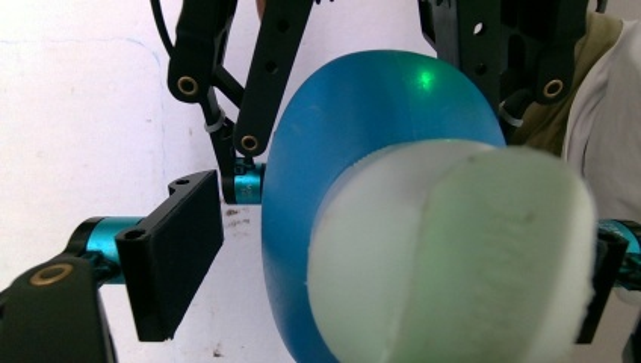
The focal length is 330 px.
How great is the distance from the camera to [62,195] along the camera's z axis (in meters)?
0.300

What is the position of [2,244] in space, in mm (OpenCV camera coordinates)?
(-294, 58, 301)

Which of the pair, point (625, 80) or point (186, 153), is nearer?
point (186, 153)

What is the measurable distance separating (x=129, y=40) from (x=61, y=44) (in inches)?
2.41

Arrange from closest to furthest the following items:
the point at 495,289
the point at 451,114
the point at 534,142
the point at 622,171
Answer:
the point at 495,289 → the point at 451,114 → the point at 622,171 → the point at 534,142

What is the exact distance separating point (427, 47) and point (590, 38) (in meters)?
0.249

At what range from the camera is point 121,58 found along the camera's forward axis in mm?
296

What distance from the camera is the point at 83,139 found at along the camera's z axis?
29.9 centimetres

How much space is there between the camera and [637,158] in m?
0.338

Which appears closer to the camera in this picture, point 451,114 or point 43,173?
point 451,114

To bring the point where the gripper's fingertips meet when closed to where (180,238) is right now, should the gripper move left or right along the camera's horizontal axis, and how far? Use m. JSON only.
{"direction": "left", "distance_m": 0.045}

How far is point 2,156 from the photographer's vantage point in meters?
0.298

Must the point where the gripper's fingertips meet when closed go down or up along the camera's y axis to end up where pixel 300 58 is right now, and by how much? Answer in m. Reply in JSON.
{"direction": "up", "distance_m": 0.121}

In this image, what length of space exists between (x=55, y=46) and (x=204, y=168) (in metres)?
0.174

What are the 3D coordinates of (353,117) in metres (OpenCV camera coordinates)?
(0.007, -0.013, 0.069)

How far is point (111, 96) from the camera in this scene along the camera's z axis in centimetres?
29.8

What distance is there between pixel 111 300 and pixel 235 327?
0.388ft

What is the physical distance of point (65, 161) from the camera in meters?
0.299

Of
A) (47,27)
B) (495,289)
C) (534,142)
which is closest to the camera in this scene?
(495,289)

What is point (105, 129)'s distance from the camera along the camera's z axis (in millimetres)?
299

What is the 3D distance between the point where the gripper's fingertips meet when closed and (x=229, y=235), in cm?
21.7

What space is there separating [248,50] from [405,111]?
26.8 centimetres

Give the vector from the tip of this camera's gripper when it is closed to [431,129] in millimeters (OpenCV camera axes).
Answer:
(13, -18, -48)

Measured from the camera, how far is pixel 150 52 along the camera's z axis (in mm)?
297

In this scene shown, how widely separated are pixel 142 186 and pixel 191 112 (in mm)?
82

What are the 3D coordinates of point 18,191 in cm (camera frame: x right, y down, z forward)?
(-27.7, 0.9, 29.9)

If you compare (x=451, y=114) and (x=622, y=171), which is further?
(x=622, y=171)
